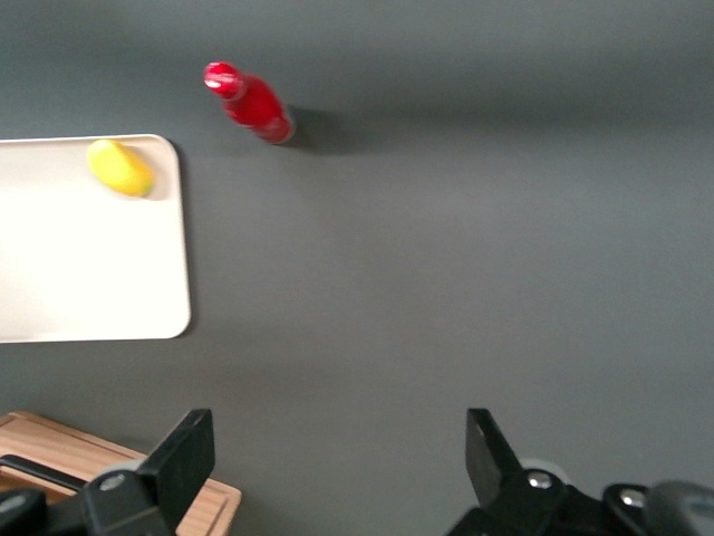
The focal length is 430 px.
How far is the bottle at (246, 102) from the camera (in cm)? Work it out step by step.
Real size ≈ 5.0 cm
Edge pixels: (234, 120), (263, 81)
Size in the image = √((263 - 234)² + (120 - 81)²) = 49 px
Distance = focal length · real size / size in the image = 430 · 5.0 / 49 = 43.9 cm
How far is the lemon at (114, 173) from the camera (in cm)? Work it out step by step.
Real size ≈ 5.1 cm
Edge pixels: (105, 185), (132, 152)
Size in the image = √((132 - 105)² + (185 - 152)²) = 43 px
Distance = focal length · real size / size in the image = 430 · 5.1 / 43 = 51.0 cm
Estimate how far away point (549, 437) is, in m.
0.594
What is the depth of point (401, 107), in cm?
54.3
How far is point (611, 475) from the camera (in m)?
0.600
